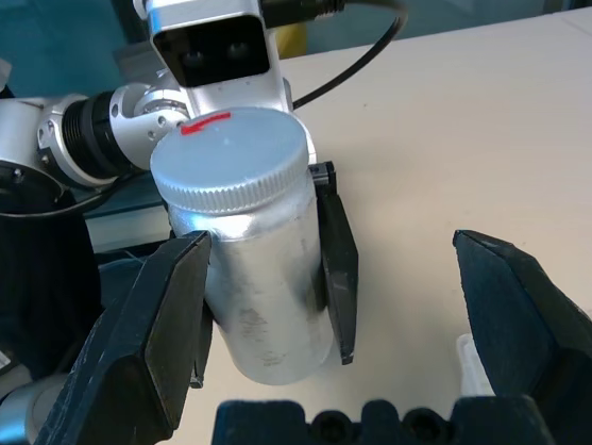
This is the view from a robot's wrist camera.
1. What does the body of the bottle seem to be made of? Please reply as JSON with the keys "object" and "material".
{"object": "bottle", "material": "metal"}
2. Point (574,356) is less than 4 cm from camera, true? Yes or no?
No
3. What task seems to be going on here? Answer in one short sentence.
A robot arm is holding up a capped bottle in its gripper, perhaps to pass it to the other gripper.
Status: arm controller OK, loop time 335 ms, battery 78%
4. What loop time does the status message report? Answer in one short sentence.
The reported loop time is 335 ms.
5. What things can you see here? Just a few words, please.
Silvery bottle, robot arm, black gripper fingers, cables, pale table
